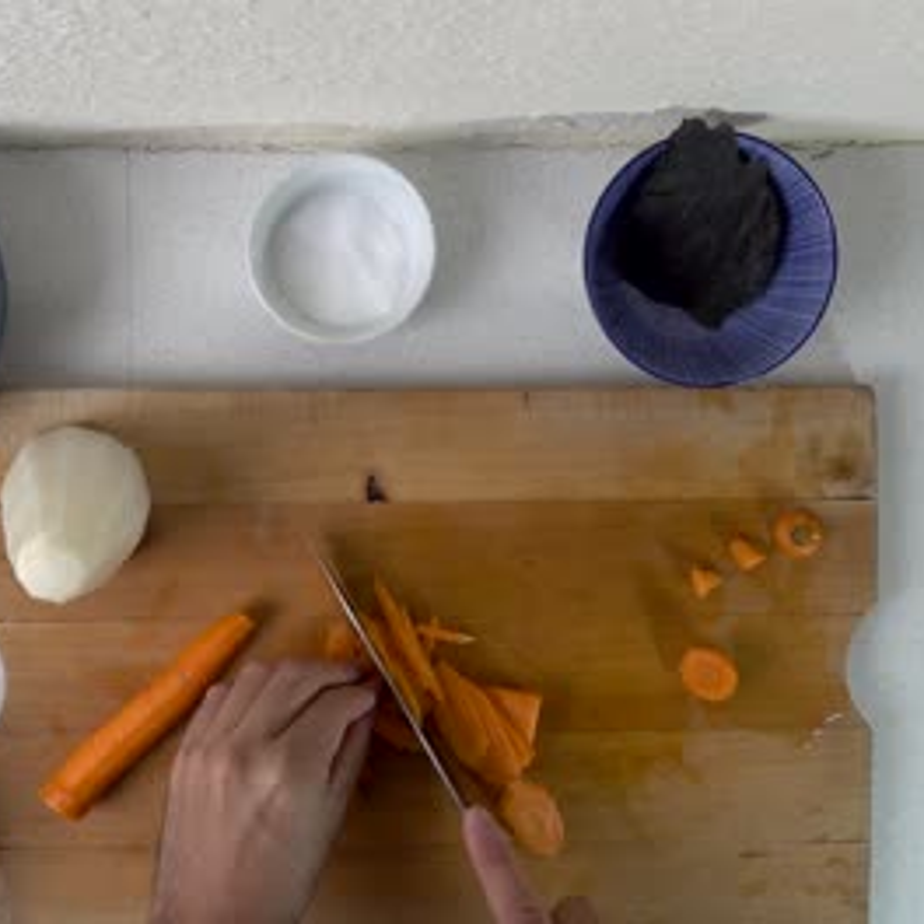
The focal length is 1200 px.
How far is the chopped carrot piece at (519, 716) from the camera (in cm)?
85.1
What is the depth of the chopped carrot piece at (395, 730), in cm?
85.8
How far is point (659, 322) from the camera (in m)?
0.832
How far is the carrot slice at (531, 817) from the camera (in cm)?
85.3
